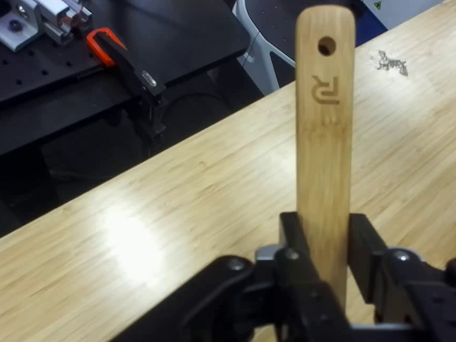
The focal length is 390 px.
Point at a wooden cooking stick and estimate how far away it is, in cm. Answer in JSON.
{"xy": [326, 24], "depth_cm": 14.7}
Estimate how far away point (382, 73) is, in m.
0.411
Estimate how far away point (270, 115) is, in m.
0.347
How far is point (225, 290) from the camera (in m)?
0.107
